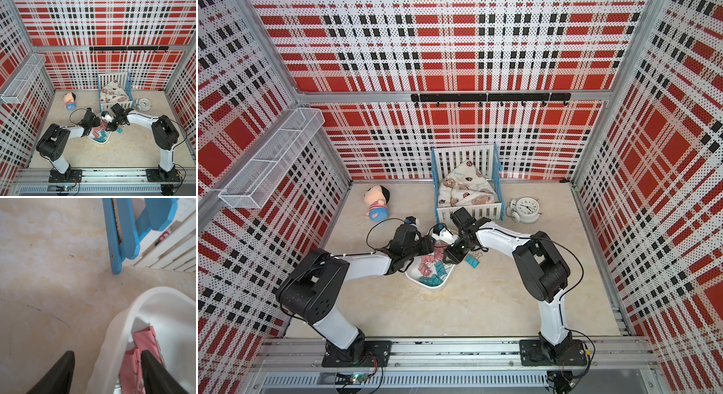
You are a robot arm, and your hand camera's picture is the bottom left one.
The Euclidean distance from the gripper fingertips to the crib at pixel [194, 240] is 16 cm.
